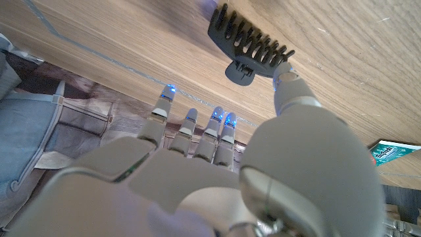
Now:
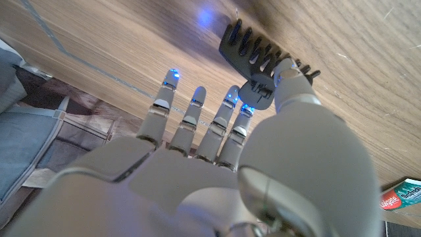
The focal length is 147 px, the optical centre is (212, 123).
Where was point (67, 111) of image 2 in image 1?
[65, 96]
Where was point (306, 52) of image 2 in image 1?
[290, 28]
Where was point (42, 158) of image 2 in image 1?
[48, 142]
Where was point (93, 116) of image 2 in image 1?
[91, 99]
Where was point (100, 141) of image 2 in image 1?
[102, 123]
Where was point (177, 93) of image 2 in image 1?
[174, 72]
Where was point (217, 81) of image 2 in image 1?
[212, 58]
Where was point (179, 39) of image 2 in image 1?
[173, 18]
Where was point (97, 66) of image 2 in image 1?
[92, 47]
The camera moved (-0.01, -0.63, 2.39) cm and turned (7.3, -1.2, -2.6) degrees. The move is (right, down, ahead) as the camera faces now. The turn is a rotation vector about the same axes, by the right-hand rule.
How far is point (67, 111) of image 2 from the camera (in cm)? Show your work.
Same point in image 1: (65, 96)
Lens distortion: small
Corrected for the turn = (65, 96) rotated by (-7.3, 1.2, 2.6) degrees = (74, 109)
Disparity in x = 74 − 67 = 7 px, too small to triangulate
Depth by eye ≈ 49.6 cm
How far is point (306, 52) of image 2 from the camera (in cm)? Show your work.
Same point in image 1: (290, 28)
Lens distortion: small, but non-square pixels can throw off triangulation
Depth by eye ≈ 14.5 cm
